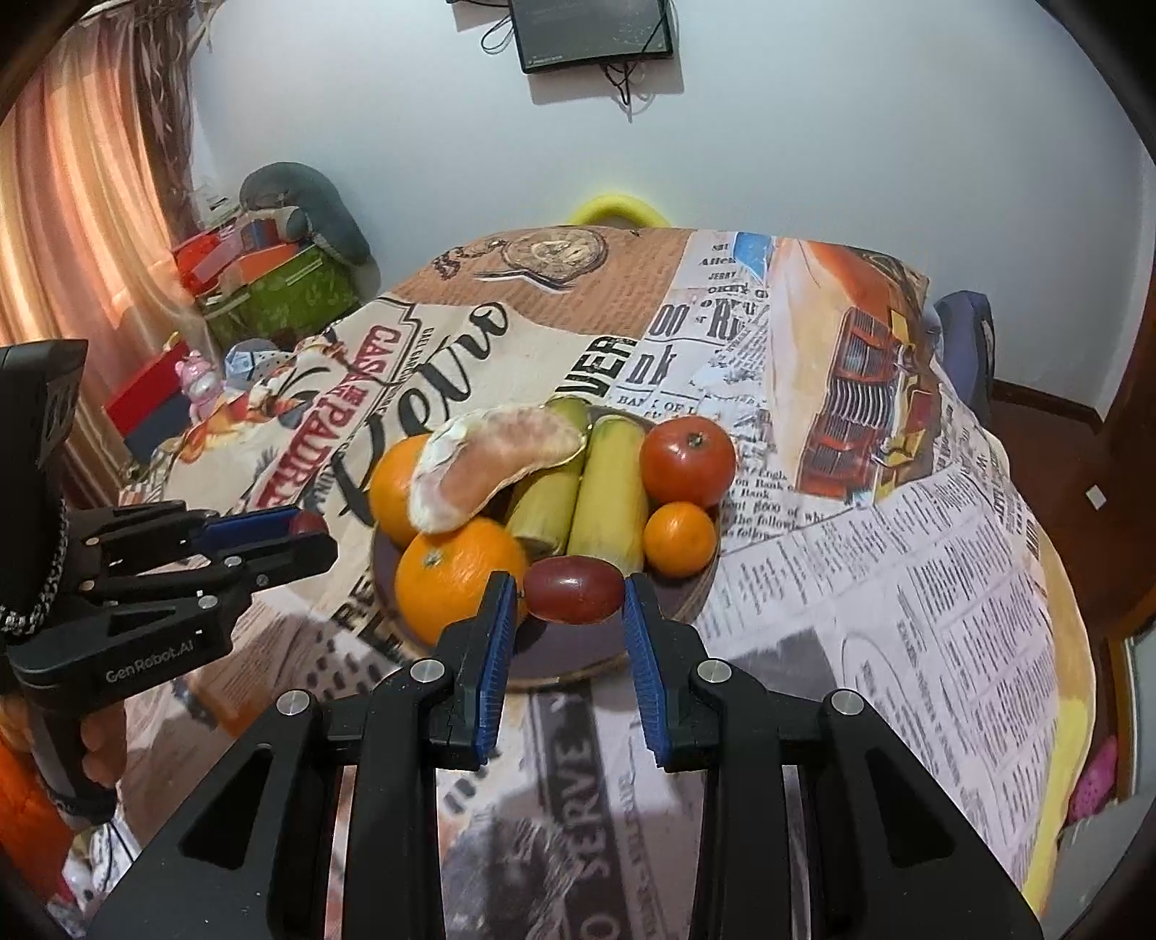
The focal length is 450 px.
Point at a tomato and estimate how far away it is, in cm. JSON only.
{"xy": [688, 461], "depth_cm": 20.4}
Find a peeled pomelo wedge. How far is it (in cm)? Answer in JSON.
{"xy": [479, 452], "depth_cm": 20.9}
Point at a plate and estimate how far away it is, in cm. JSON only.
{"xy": [551, 654], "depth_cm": 19.0}
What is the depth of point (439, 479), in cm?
18.9
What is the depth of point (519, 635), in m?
0.20
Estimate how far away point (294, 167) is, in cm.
103.5
